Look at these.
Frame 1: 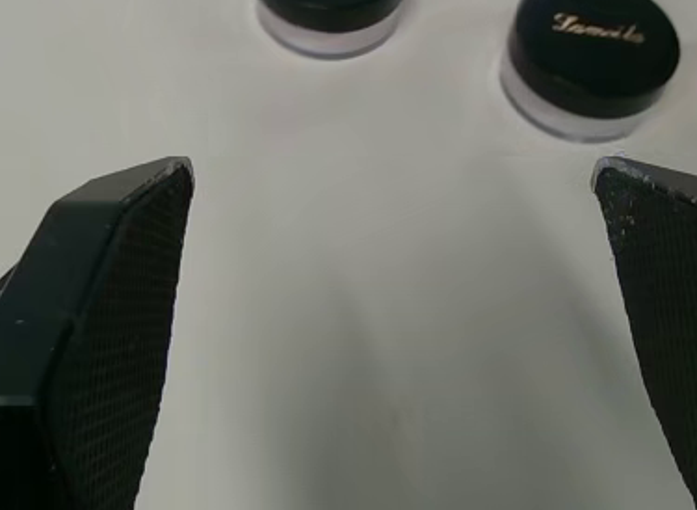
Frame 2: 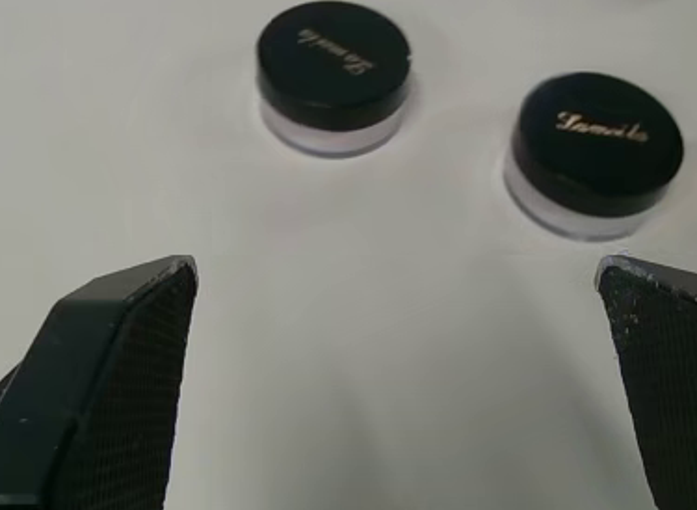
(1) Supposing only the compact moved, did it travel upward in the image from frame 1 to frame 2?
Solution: no
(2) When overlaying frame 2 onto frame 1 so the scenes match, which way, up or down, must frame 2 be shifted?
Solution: up
